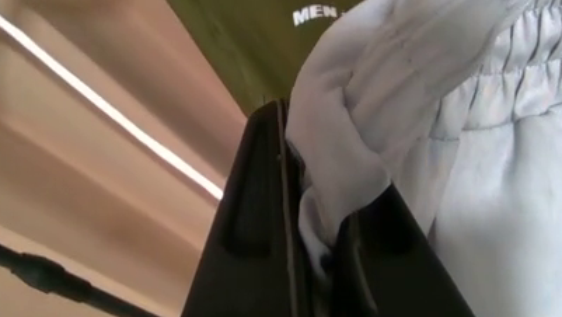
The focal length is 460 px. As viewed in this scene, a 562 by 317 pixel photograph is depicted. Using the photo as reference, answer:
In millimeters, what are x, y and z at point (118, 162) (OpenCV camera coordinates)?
(-248, 5, 687)

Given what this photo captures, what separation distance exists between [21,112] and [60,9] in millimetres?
160

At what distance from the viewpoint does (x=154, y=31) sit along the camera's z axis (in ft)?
2.05

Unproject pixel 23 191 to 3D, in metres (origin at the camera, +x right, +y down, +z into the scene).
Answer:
(-0.359, 0.046, 0.622)

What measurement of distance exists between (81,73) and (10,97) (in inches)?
3.79

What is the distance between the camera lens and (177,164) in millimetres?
716

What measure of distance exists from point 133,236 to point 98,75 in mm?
337

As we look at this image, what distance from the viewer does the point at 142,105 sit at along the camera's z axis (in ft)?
2.04

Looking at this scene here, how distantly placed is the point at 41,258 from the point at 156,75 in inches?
10.89

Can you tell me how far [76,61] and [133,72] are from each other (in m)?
0.08

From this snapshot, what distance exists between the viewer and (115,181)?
725 mm

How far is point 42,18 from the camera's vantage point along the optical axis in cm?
49.0

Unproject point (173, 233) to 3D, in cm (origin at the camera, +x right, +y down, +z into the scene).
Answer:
(-20.5, 14.0, 86.0)

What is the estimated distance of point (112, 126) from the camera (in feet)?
2.06

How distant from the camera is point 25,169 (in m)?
0.62

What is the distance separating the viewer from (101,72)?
561 mm

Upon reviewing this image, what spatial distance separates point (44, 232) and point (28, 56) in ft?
0.89

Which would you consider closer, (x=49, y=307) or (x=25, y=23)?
(x=25, y=23)

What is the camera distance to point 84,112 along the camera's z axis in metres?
0.60
